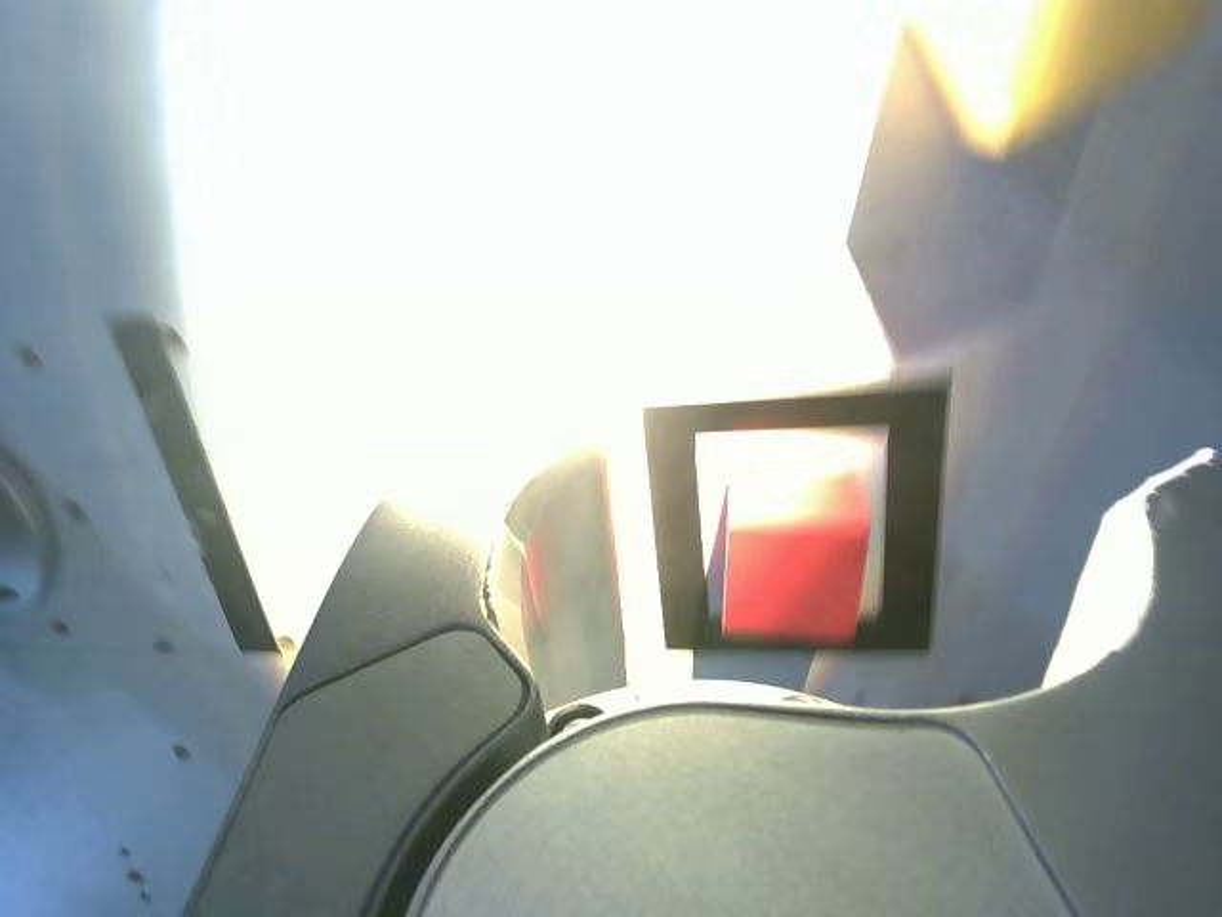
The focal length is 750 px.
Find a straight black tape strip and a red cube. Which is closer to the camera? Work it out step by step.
Straight black tape strip: at (191, 478), depth ≈ 29.3 cm
Red cube: at (800, 558), depth ≈ 22.5 cm
Comparison: 22.5 < 29.3
Answer: red cube
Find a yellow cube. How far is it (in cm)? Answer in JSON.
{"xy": [1095, 54], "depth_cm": 18.8}
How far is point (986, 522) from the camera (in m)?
0.247
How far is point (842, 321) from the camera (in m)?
0.227
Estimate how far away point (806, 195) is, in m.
0.214
